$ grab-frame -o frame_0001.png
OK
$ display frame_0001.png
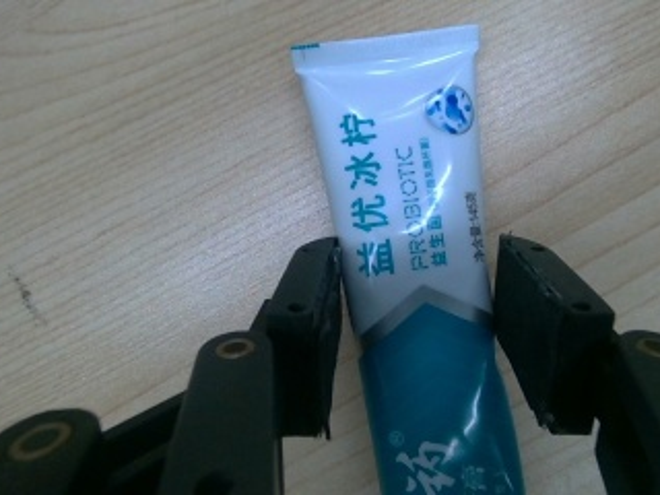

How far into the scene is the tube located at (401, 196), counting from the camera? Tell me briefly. 10.1 centimeters or so.
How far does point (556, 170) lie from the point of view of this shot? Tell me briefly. 11.2 centimeters from the camera.
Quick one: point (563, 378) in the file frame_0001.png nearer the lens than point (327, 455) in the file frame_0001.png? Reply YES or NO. YES
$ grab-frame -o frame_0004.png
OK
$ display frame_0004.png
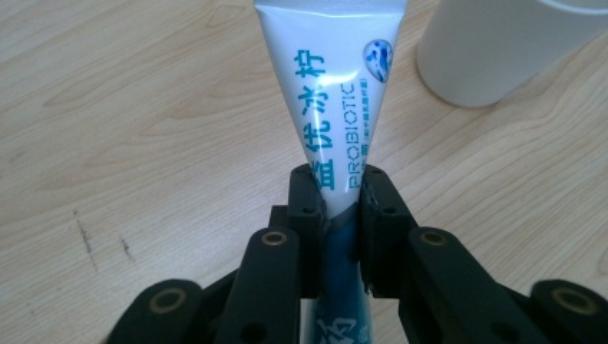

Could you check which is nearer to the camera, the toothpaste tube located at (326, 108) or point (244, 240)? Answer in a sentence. The toothpaste tube located at (326, 108) is closer.
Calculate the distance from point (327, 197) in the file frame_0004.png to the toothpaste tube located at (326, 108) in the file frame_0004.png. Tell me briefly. Best guess: 2.5 centimeters.
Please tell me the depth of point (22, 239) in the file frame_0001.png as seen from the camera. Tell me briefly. 13.6 centimeters from the camera.
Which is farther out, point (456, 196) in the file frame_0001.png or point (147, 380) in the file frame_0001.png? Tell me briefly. Point (147, 380) in the file frame_0001.png, by depth.
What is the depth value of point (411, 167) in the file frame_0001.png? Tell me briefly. Around 10.2 centimeters.
